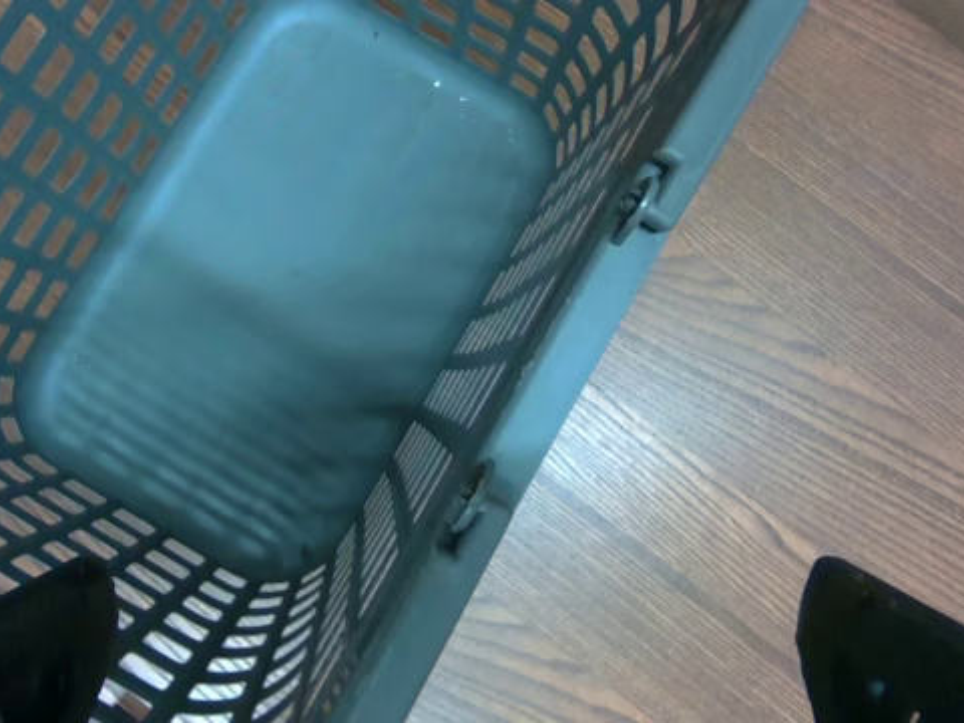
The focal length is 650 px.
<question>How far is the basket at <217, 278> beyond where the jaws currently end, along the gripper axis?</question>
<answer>Something like 345 mm.</answer>
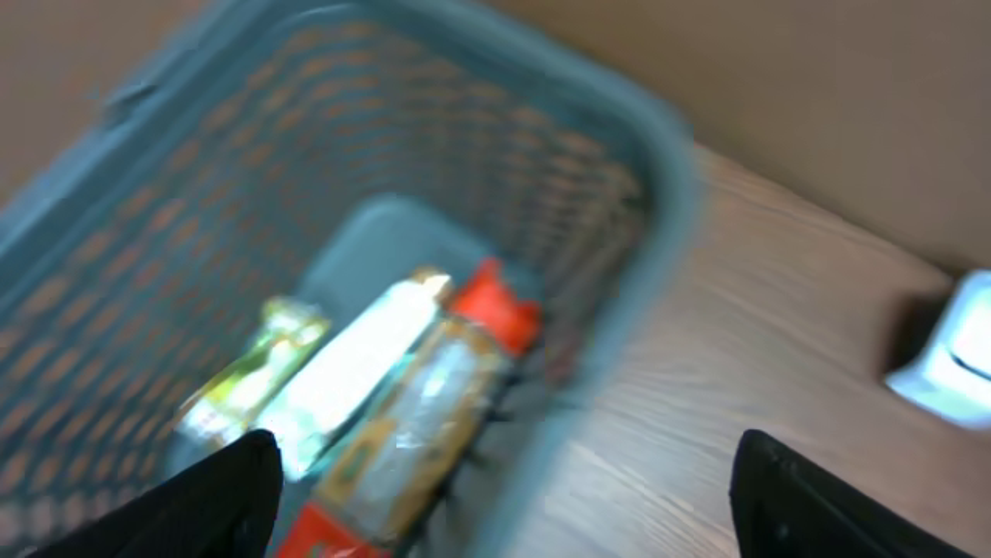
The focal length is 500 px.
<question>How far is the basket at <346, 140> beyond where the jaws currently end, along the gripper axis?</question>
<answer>Something like 366 mm.</answer>
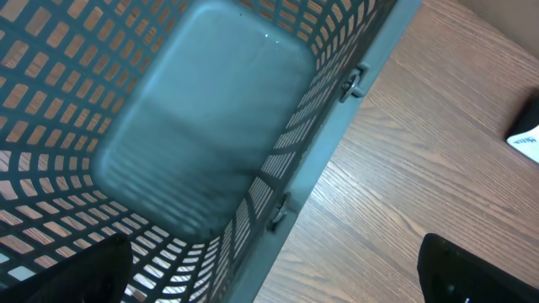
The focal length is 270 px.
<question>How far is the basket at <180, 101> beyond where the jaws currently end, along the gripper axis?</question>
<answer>Something like 358 mm.</answer>
